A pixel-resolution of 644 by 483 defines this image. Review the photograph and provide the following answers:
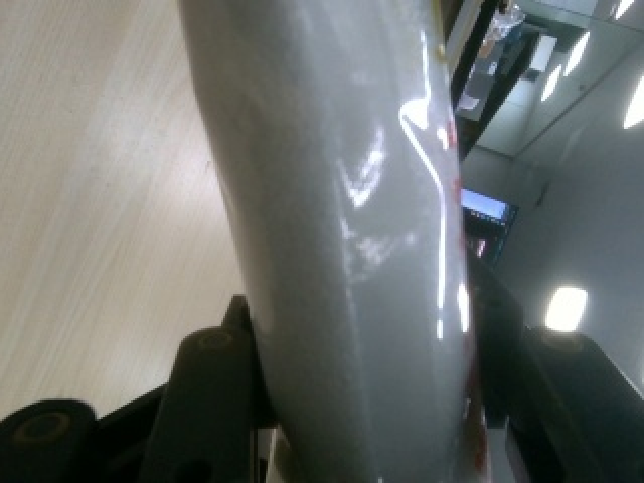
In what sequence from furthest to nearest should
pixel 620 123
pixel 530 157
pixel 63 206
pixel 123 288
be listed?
pixel 530 157, pixel 620 123, pixel 123 288, pixel 63 206

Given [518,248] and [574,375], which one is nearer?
[574,375]

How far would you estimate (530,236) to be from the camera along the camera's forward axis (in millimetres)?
3820

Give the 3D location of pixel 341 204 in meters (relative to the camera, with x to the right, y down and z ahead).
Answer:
(0.003, -0.005, 0.061)

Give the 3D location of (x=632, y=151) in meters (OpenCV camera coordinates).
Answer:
(2.356, -0.678, 3.290)

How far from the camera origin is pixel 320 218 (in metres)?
0.061

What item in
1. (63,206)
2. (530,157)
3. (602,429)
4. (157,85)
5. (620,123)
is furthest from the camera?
(530,157)

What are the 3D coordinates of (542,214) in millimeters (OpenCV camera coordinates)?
(1920, -236, 3797)

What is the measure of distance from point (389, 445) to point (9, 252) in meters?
0.195

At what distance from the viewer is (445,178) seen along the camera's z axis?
0.216 feet

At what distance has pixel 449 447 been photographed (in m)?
0.068

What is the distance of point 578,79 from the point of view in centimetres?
374.4

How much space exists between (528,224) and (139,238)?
160.36 inches

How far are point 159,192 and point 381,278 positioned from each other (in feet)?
0.837

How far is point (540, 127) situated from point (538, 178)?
0.437m

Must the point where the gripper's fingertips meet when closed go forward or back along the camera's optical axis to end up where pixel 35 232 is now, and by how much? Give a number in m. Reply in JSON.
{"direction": "forward", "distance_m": 0.089}

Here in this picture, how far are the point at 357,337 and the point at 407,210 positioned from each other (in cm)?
2.0

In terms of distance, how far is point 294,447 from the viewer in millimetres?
70

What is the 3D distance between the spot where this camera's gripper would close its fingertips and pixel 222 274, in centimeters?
37.4

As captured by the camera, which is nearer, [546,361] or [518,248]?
[546,361]

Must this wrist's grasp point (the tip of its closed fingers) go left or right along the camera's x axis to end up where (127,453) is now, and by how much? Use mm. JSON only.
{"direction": "left", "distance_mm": 38}

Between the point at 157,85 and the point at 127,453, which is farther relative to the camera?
the point at 157,85

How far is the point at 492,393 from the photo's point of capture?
76mm

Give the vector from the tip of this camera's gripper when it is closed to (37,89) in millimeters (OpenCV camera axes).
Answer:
(-123, -68, 63)

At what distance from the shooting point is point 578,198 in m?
3.565

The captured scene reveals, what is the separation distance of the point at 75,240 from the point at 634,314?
11.568 ft

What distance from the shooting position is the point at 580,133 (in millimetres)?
3669
